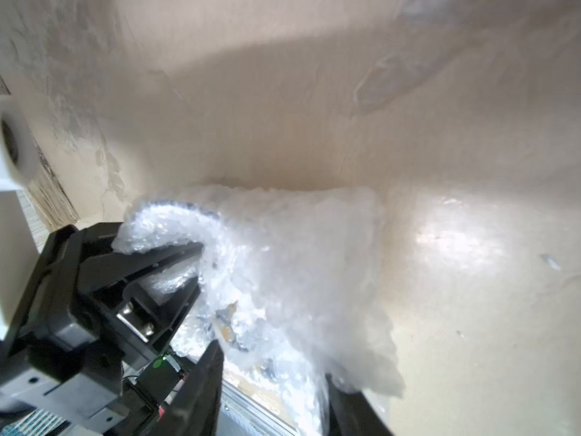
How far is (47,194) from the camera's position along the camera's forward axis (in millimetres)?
318

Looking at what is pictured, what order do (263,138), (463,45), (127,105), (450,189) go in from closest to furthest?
(463,45) → (450,189) → (263,138) → (127,105)

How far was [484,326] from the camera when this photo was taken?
0.410ft

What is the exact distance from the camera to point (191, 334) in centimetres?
15.3

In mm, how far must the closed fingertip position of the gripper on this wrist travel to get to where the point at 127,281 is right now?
81

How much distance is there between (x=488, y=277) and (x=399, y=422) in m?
0.150

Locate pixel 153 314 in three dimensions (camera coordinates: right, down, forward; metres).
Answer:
(-0.077, 0.050, 0.130)

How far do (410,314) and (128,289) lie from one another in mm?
151

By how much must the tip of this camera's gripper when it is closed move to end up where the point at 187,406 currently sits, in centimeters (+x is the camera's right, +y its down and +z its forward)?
(-1.9, -0.4, -3.4)

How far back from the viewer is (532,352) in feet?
0.395

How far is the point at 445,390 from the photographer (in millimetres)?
157

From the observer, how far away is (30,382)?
85 millimetres

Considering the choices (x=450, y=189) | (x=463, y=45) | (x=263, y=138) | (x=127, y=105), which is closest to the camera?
(x=463, y=45)

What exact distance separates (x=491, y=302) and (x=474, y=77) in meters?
0.090

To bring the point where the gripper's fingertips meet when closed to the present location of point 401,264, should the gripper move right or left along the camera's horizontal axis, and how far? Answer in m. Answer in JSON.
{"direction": "right", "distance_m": 0.063}

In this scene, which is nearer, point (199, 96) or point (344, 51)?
point (344, 51)

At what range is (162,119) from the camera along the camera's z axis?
0.163 m

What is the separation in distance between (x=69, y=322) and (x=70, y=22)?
0.193m

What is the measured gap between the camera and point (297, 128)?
12.2cm

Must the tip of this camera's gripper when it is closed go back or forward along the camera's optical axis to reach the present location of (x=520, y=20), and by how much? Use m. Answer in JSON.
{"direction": "back", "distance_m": 0.020}

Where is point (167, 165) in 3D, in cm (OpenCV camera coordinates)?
(-9.8, -3.8, 18.5)

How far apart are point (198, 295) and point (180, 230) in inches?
2.03

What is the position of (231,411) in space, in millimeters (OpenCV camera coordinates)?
(-108, 324, 433)

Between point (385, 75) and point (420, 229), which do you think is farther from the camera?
point (420, 229)

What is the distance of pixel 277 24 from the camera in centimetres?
10.3

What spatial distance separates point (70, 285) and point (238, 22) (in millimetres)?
135

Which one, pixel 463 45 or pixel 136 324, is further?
pixel 136 324
